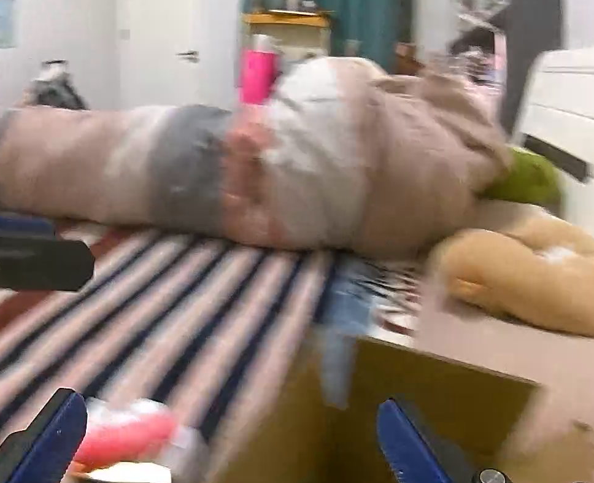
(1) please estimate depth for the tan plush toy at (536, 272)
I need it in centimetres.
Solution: About 41.0cm from the camera.
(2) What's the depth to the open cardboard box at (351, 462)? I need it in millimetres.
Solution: Maybe 238mm.
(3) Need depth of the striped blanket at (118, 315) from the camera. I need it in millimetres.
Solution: I'd estimate 471mm.
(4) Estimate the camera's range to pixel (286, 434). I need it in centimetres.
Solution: About 18.8cm from the camera.
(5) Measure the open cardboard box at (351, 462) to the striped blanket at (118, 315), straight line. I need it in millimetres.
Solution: Estimated: 376mm.
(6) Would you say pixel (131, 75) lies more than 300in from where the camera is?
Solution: Nope.
